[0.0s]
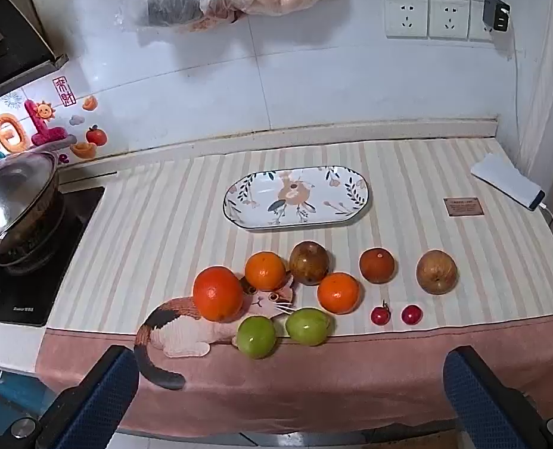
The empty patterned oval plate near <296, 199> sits seventy-two centimetres from the camera.
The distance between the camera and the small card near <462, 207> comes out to sixty-five centimetres.
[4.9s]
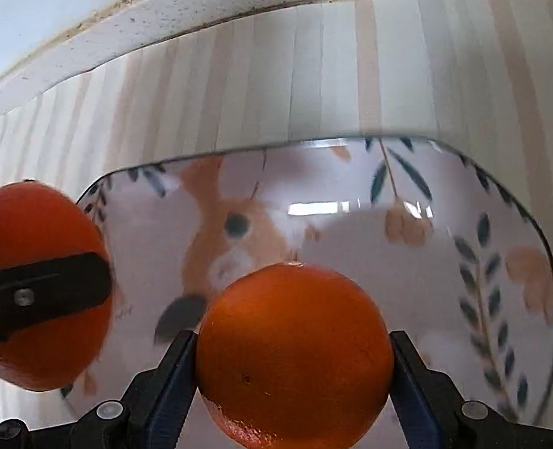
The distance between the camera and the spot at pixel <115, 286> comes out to twenty-one centimetres.
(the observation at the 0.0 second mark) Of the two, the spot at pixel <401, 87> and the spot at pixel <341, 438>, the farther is the spot at pixel <341, 438>.
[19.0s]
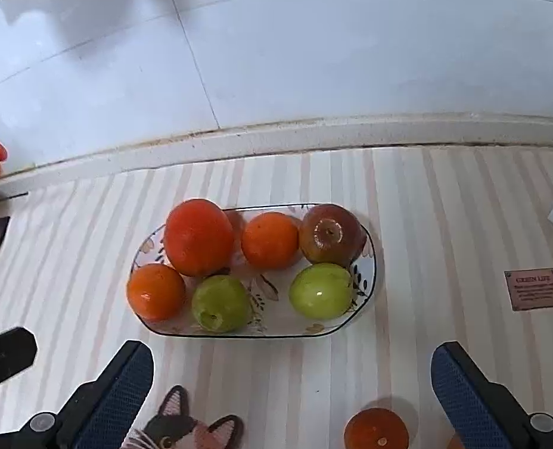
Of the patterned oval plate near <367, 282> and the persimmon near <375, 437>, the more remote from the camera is the patterned oval plate.
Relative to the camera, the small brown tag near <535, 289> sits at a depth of thirty-three centimetres.
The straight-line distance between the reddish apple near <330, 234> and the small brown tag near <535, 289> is twenty-five centimetres.
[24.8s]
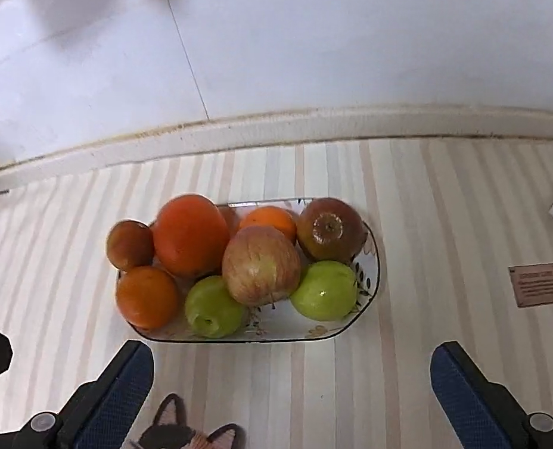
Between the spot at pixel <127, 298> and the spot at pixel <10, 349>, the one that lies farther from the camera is the spot at pixel <127, 298>.
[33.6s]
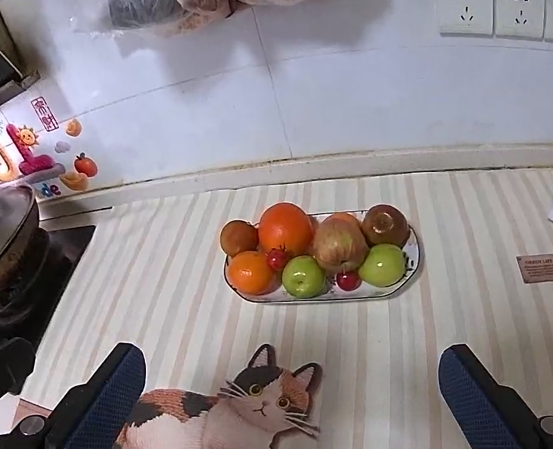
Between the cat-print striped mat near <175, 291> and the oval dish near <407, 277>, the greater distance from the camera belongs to the cat-print striped mat.
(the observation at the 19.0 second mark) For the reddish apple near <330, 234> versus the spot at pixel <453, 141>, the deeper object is the spot at pixel <453, 141>.
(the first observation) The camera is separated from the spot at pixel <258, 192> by seventy-five centimetres.
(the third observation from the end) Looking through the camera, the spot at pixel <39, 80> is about forty-three centimetres away.
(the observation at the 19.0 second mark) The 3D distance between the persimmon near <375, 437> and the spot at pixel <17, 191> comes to seventy-five centimetres.
